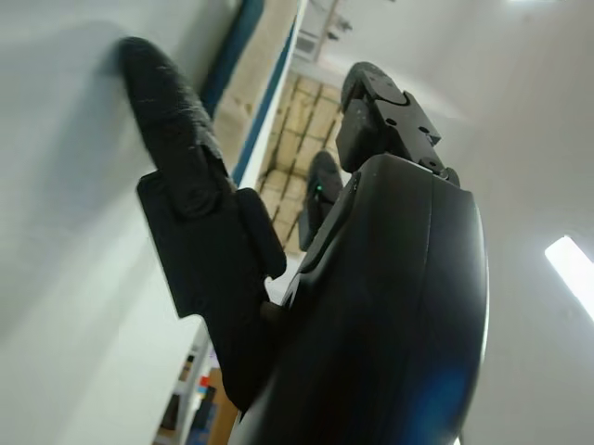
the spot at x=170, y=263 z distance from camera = 7.2 cm
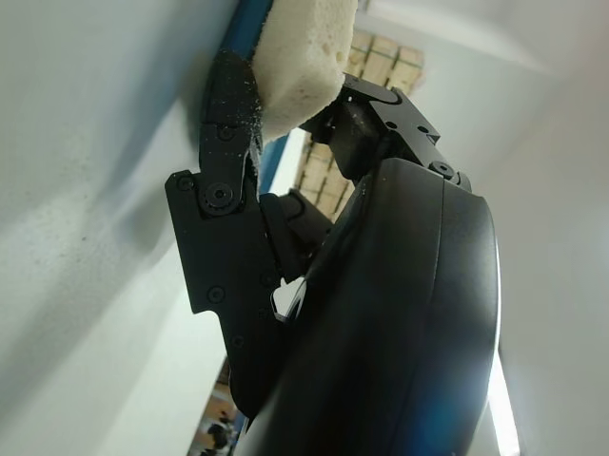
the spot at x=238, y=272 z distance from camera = 7.5 cm
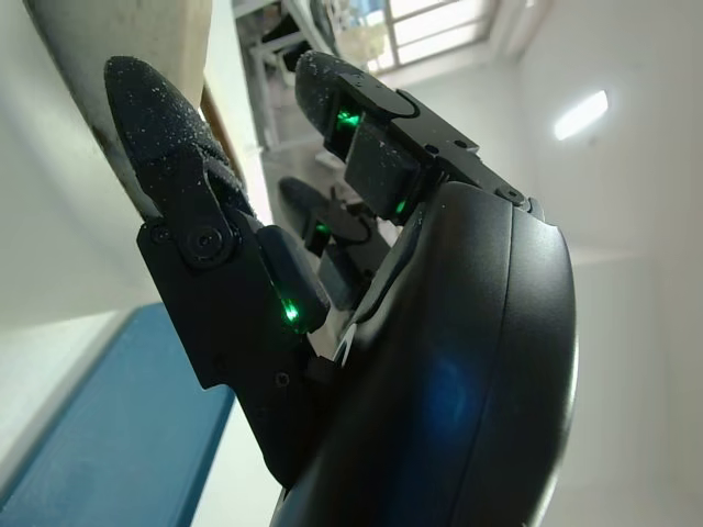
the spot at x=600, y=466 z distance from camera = 273.7 cm
